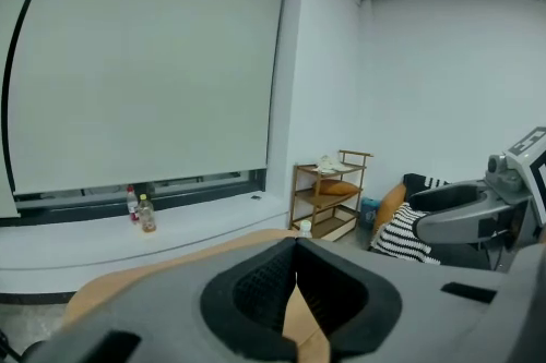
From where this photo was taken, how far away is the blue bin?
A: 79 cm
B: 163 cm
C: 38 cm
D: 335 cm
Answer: B
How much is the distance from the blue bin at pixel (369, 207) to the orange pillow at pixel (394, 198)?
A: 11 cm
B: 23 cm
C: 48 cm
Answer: C
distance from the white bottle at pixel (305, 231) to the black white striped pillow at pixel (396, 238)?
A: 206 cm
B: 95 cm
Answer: B
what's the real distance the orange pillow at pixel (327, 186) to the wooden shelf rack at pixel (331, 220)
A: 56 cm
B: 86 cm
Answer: A
